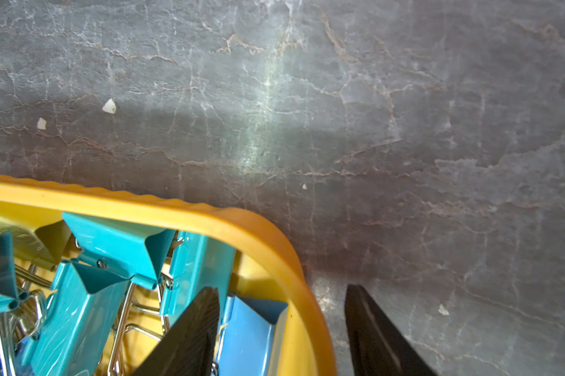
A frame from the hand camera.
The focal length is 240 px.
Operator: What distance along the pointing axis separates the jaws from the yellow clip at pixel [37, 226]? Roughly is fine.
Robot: 4 centimetres
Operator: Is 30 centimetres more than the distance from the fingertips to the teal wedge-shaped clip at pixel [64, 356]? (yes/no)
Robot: Yes
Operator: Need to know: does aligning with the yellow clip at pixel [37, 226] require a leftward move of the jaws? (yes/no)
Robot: Yes
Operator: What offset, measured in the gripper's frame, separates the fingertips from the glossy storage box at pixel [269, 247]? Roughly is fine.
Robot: 0 centimetres to the left, then 3 centimetres up, then 1 centimetre back
